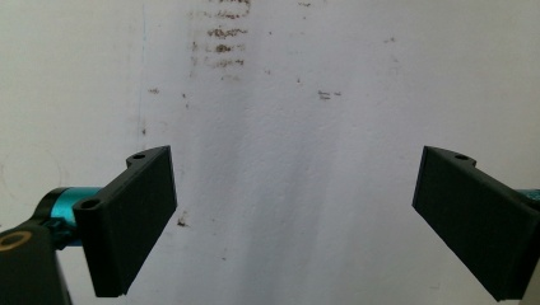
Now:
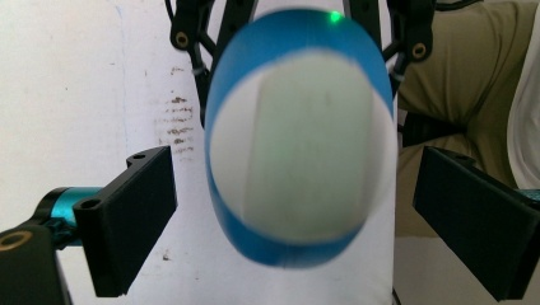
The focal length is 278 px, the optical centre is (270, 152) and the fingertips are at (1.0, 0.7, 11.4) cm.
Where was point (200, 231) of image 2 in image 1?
[237, 190]
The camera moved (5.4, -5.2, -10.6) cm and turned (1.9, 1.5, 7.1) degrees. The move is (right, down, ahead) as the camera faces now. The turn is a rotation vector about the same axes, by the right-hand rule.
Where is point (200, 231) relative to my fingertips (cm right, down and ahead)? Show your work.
Match in image 1: (237, 190)
Lens distortion: small
Without the rotation = (237, 190) rotated by (-1.9, -1.5, -7.1) degrees = (235, 204)
Parallax in x = 235 - 200 = 35 px
Pixels from centre = 235 - 270 = -35 px
Depth = (focal length × move right - pixels from centre × move ahead) / parallax = (278 × 5.4 - (-35) × (-10.6)) / 35 = (1501.2 - 371) / 35 = 1130.2 / 35 = 32.3 cm
Right of the camera = (x - centre x) × depth / focal length = (200 - 270) × 32.3 / 278 = -8.1 cm
Down from the camera = (y - centre y) × depth / focal length = (231 - 152) × 32.3 / 278 = 9.2 cm
From the fingertips = (right, down, depth) - fingertips = (-8.1, 9.2, 32.3) - (1.0, 0.7, 11.4) = (-9.1, 8.5, 20.9) cm
Would the fingertips close on that exact spot? no
